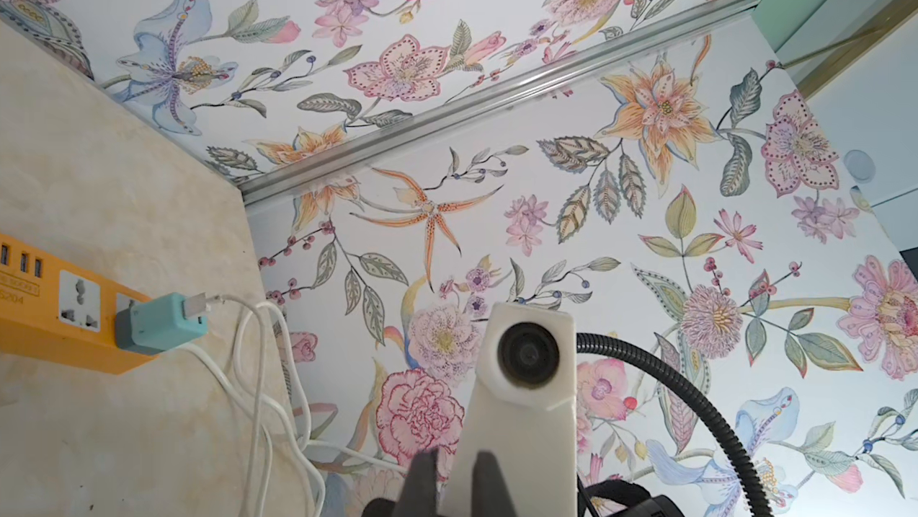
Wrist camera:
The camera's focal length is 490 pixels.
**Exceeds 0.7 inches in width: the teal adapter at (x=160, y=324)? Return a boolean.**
true

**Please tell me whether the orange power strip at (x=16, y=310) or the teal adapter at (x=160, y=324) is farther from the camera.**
The teal adapter is more distant.

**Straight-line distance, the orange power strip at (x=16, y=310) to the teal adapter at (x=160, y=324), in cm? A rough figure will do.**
The distance is about 8 centimetres.

